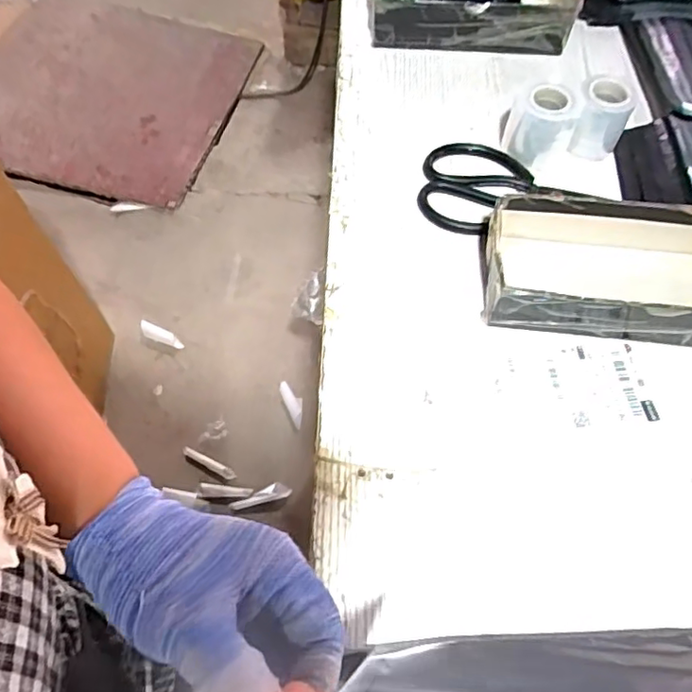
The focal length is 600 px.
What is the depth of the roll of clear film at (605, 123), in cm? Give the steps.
Edges: (614, 78), (591, 161)
Real size ≈ 8.4 cm
Apparent size = √((614 − 591)² + (161 − 78)²) = 86 px
Depth = focal length × real size ÷ apparent size = 600 × 8.4 ÷ 86 = 58.6 cm
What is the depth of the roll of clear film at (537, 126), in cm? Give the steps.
Edges: (562, 86), (510, 156)
Real size ≈ 8.5 cm
Apparent size = √((562 − 510)² + (156 − 86)²) = 87 px
Depth = focal length × real size ÷ apparent size = 600 × 8.5 ÷ 87 = 58.6 cm
